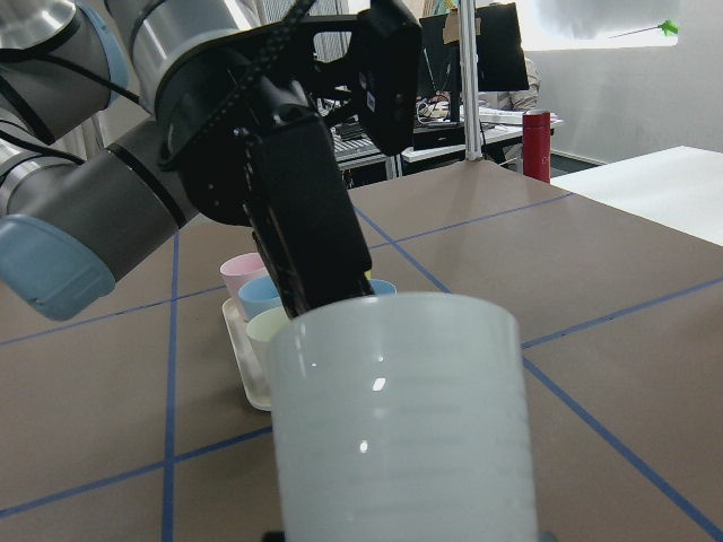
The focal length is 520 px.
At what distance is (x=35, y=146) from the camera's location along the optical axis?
1.305 ft

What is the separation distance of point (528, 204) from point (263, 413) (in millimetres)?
699

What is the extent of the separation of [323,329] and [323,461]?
35 mm

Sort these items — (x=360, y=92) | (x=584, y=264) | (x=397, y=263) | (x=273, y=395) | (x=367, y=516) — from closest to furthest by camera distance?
1. (x=367, y=516)
2. (x=273, y=395)
3. (x=360, y=92)
4. (x=584, y=264)
5. (x=397, y=263)

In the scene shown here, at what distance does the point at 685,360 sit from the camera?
55.6 cm

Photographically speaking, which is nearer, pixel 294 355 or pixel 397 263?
pixel 294 355

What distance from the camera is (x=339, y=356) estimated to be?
14.2 centimetres

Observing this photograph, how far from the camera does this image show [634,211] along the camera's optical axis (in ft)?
3.88

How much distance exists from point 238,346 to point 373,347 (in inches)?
23.78

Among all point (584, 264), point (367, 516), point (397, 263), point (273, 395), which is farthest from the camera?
point (397, 263)

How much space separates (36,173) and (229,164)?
7.96 inches

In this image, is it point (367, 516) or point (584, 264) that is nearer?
point (367, 516)

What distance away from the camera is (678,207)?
3.826 ft

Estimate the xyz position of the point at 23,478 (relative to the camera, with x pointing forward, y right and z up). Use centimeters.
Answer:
(54.4, -35.6, -21.9)

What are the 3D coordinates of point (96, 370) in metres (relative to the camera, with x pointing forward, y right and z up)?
(0.718, -0.366, -0.140)

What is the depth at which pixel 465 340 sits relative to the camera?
0.15 meters

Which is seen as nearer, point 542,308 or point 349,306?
point 349,306

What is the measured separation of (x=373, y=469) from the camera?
0.438 feet

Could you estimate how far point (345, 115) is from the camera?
30.8cm

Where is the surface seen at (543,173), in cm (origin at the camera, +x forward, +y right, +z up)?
(127.9, 44.3, 23.5)

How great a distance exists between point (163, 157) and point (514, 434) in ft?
0.71

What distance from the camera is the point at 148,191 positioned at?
13.76 inches

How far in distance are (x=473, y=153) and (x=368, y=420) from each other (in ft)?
4.34
